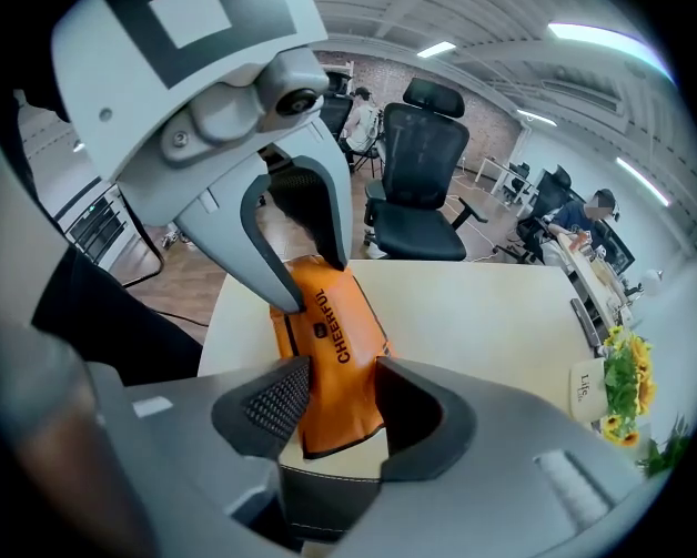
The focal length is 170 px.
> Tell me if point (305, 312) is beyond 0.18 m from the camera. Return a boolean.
false
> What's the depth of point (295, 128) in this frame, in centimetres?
8.8 cm
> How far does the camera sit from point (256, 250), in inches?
3.8 in
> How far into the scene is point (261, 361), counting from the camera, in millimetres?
162 mm
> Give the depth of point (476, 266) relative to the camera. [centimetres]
29.5 cm
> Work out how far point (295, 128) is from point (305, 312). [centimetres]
13.3 cm
